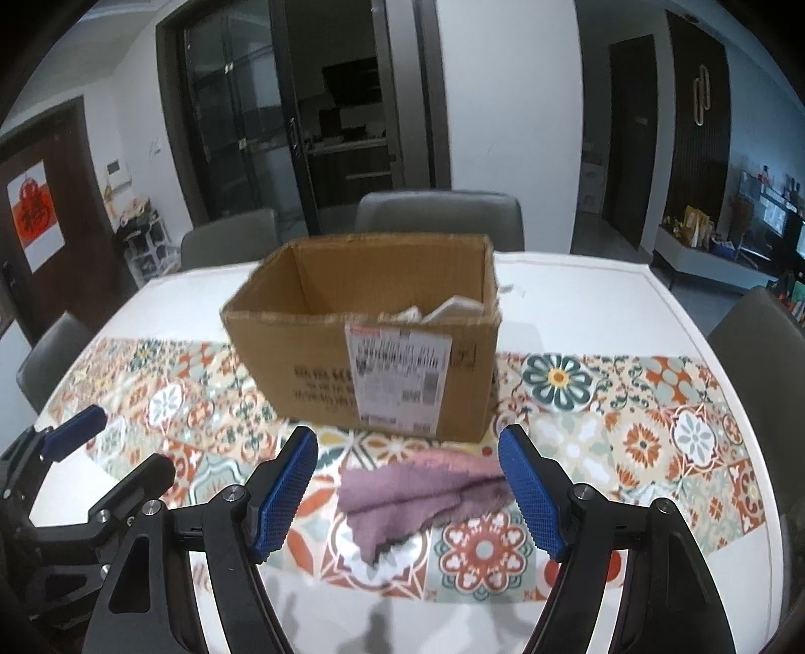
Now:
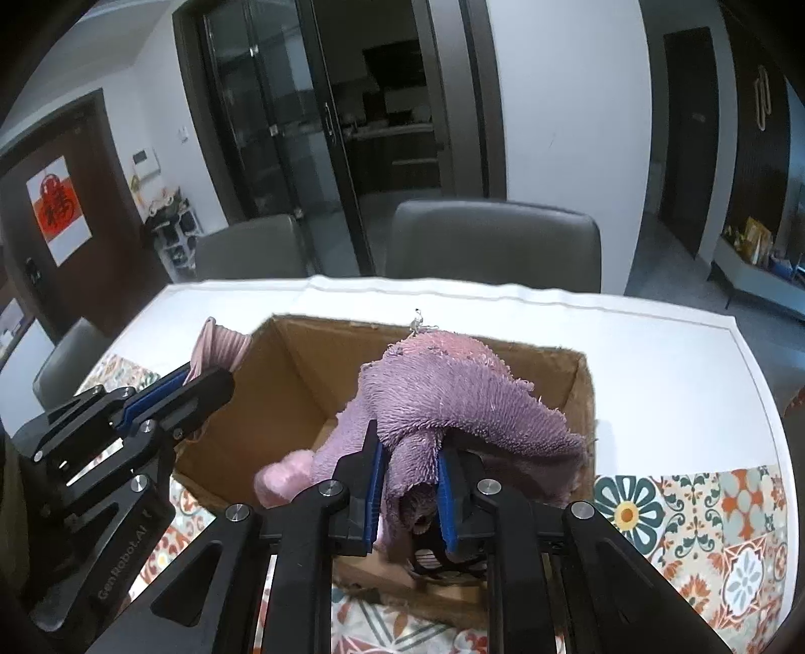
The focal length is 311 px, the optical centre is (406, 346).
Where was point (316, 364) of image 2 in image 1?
[318, 279]
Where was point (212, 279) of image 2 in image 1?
[197, 268]
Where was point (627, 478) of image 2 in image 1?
[553, 356]
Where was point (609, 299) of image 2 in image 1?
[532, 255]
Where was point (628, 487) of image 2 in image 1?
[555, 360]
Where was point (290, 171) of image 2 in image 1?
[255, 182]
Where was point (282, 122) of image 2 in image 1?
[249, 136]
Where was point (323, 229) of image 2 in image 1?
[286, 237]
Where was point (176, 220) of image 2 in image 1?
[147, 229]
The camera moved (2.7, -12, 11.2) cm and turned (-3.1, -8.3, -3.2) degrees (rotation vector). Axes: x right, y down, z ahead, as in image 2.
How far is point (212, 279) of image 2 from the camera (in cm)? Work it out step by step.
Same point in image 1: (197, 268)
Lens distortion: too large to triangulate
Depth by eye: about 68.5 cm
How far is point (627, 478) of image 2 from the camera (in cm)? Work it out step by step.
Same point in image 1: (553, 356)
Lens distortion: too large to triangulate
Depth by eye: about 22.2 cm
